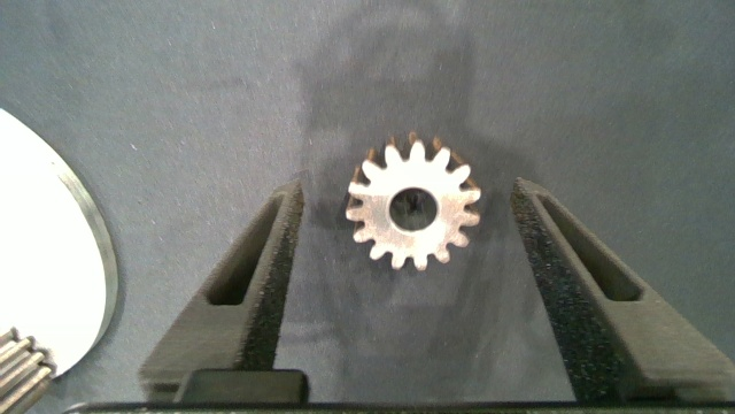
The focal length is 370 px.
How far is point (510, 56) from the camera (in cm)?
12.5
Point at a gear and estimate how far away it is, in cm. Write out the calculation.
Pixel: (417, 176)
Endpoints: (370, 254), (455, 154)
Size in the image = sqrt((455 - 370)^2 + (254 - 154)^2) = 131 px
True size: about 4.3 cm
Distance = focal length * true size / size in the image = 370 * 4.3 / 131 = 12.1 cm
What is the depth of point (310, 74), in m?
0.129
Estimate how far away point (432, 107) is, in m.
0.131
